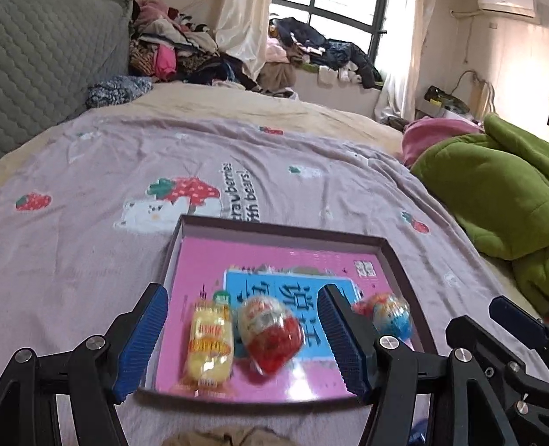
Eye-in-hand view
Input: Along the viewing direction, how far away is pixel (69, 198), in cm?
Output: 33.7 cm from the camera.
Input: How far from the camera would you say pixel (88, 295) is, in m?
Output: It's 0.230 m away.
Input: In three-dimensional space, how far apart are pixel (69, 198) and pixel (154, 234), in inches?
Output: My estimate is 6.9 in.
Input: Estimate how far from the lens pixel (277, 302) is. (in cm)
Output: Around 23.9 cm.
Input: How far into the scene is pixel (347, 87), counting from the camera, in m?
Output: Depth: 2.468 m.
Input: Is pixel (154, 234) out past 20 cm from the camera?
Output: yes
